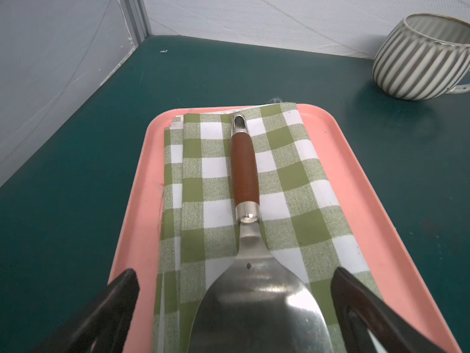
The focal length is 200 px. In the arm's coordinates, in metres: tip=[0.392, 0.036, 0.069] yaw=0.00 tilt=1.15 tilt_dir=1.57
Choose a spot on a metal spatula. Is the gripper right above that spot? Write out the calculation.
Metal spatula: pixel (258, 311)
Going straight down, the gripper lands at: (233, 294)
Gap right in the image ≈ 0.015 m
Gap up in the image ≈ -0.008 m
Image right, in the arm's axes = (cos(yaw), sin(yaw)) = (cos(0.00), sin(0.00)) = (1.000, 0.000)
Image up, in the arm's axes = (-sin(yaw), cos(yaw)) = (0.000, 1.000)
Move = gap right · image right + gap up · image up = 0.015 · (1.000, 0.000) + (-0.008) · (0.000, 1.000) = (0.015, -0.008) m
Goal = tip + move = (0.392, 0.036) + (0.015, -0.008) = (0.407, 0.028) m
Distance to move = √(0.015² + (-0.008)²) = 0.017 m
Lined up (within 0.02 m)? 0.017 < 0.02, so yes
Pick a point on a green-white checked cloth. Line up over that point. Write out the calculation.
Green-white checked cloth: pixel (307, 237)
Going straight down, the gripper lands at: (233, 294)
Gap right in the image ≈ 0.058 m
Gap up in the image ≈ 0.039 m
Image right, in the arm's axes = (cos(yaw), sin(yaw)) = (cos(0.00), sin(0.00)) = (1.000, 0.000)
Image up, in the arm's axes = (-sin(yaw), cos(yaw)) = (0.000, 1.000)
Move = gap right · image right + gap up · image up = 0.058 · (1.000, 0.000) + 0.039 · (0.000, 1.000) = (0.058, 0.039) m
Goal = tip + move = (0.392, 0.036) + (0.058, 0.039) = (0.450, 0.075) m
Distance to move = √(0.058² + 0.039²) = 0.070 m
Lined up to begin with (within 0.02 m)? 0.070 ≥ 0.02, so no
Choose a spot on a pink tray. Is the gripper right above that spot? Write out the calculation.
Pink tray: pixel (407, 297)
Going straight down, the gripper lands at: (233, 294)
Gap right in the image ≈ 0.126 m
Gap up in the image ≈ 0.002 m
Image right, in the arm's axes = (cos(yaw), sin(yaw)) = (cos(0.00), sin(0.00)) = (1.000, 0.000)
Image up, in the arm's axes = (-sin(yaw), cos(yaw)) = (0.000, 1.000)
Move = gap right · image right + gap up · image up = 0.126 · (1.000, 0.000) + 0.002 · (0.000, 1.000) = (0.126, 0.002) m
Goal = tip + move = (0.392, 0.036) + (0.126, 0.002) = (0.518, 0.038) m
Distance to move = √(0.126² + 0.002²) = 0.126 m
Lined up (within 0.02 m)? 0.126 ≥ 0.02, so no
